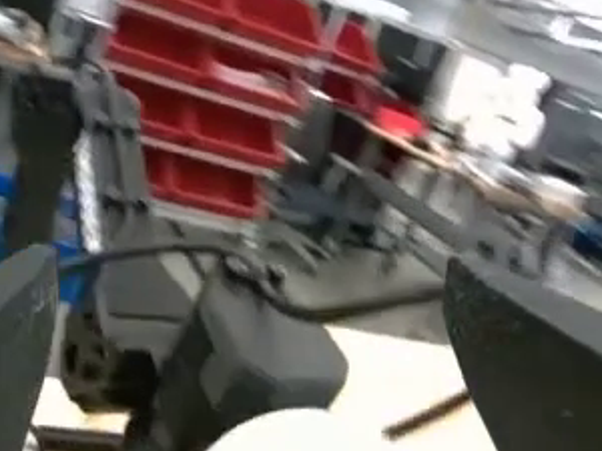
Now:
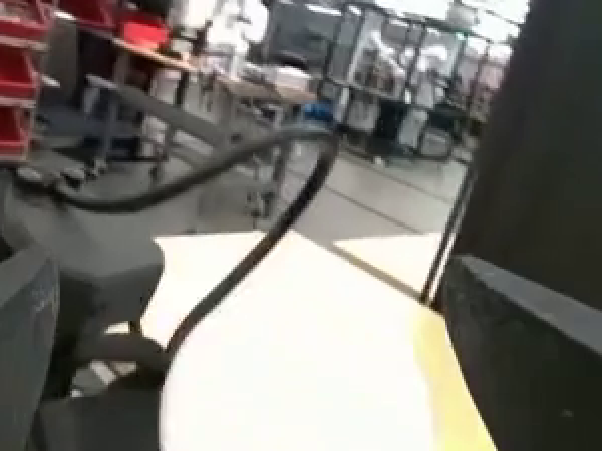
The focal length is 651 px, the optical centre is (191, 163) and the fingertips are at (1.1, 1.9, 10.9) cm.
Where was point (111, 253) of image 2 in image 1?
[293, 359]
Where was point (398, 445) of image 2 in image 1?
out of view
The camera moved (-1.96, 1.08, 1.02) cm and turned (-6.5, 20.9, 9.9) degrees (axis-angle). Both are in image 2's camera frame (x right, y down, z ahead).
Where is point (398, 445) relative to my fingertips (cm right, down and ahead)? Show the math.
Same point in image 1: out of view, so can't triangulate
Depth by eye ≈ 12.5 cm
Right of the camera = (x - centre x) * depth / focal length = (398 - 191) * 12.5 / 651 = 4.0 cm
Down from the camera = (y - centre y) * depth / focal length = (445 - 163) * 12.5 / 651 = 5.4 cm
Offset = (right, down, depth) - fingertips = (4.0, 5.4, 12.5) - (1.1, 1.9, 10.9) = (2.9, 3.5, 1.6) cm
Between the fingers? no
